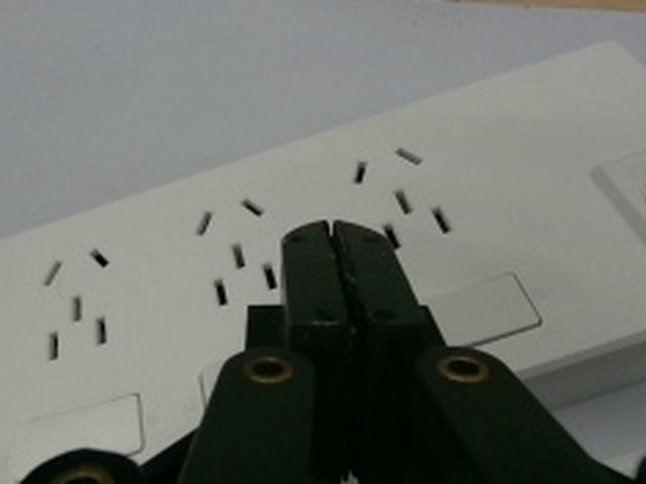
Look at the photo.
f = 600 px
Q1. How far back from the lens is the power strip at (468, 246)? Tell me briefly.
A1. Depth: 14.2cm.

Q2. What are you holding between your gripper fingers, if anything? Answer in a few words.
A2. nothing

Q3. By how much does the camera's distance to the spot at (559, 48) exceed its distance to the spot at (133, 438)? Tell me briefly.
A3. 9.0cm.

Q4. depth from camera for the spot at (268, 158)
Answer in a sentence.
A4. I'd estimate 17.0cm.

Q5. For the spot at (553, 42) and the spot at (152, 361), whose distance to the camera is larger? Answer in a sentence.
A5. The more distant is the spot at (553, 42).

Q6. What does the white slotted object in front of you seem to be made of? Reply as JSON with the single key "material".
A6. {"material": "plastic"}

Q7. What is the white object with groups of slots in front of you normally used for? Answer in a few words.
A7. plugging in electrical devices

